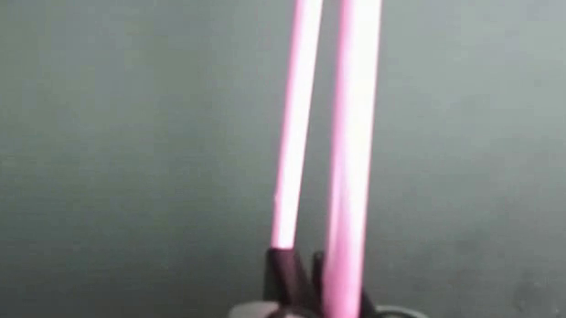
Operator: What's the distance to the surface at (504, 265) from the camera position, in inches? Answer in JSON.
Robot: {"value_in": 12.4}
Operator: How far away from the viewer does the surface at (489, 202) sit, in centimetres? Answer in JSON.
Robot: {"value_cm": 31.1}
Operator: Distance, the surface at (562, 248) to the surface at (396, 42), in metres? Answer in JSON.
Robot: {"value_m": 0.119}
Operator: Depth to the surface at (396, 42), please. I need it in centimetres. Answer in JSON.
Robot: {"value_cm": 29.8}
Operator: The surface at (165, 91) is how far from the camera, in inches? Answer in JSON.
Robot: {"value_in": 11.5}
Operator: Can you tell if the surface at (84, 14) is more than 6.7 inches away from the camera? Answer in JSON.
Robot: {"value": true}
